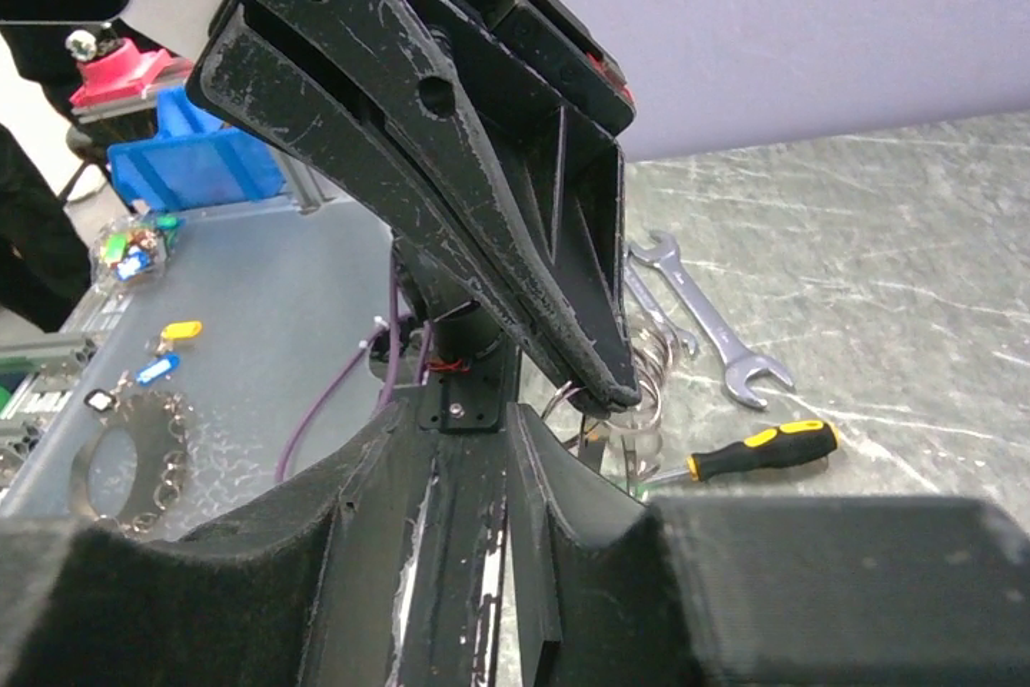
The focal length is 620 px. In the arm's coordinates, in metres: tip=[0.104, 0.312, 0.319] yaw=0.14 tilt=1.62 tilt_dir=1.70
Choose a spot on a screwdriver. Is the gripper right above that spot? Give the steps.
Screwdriver: at (790, 444)
Where the gripper would land: below the image
Gap right in the image: about 0.160 m
Gap up in the image: about 0.150 m
Image right, in the arm's axes = (cos(yaw), sin(yaw)) = (cos(0.14), sin(0.14)) = (0.990, 0.140)
Image up, in the arm's axes = (-sin(yaw), cos(yaw)) = (-0.140, 0.990)
Move = gap right * image right + gap up * image up = 0.160 * (0.990, 0.140) + 0.150 * (-0.140, 0.990) = (0.137, 0.171) m
New position = tip + move = (0.104, 0.312) + (0.137, 0.171) = (0.241, 0.483) m
Distance to move = sqrt(0.137^2 + 0.171^2) = 0.219 m
Lined up (within 0.02 m)? 0.219 >= 0.02, so no
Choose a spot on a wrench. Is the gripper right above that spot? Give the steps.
Wrench: at (747, 364)
Where the gripper would land: below the image
Gap right in the image: about 0.157 m
Gap up in the image: about 0.238 m
Image right, in the arm's axes = (cos(yaw), sin(yaw)) = (cos(0.14), sin(0.14)) = (0.990, 0.140)
Image up, in the arm's axes = (-sin(yaw), cos(yaw)) = (-0.140, 0.990)
Move = gap right * image right + gap up * image up = 0.157 * (0.990, 0.140) + 0.238 * (-0.140, 0.990) = (0.122, 0.258) m
New position = tip + move = (0.104, 0.312) + (0.122, 0.258) = (0.226, 0.570) m
Distance to move = sqrt(0.122^2 + 0.258^2) = 0.285 m
Lined up (within 0.02 m)? 0.285 >= 0.02, so no
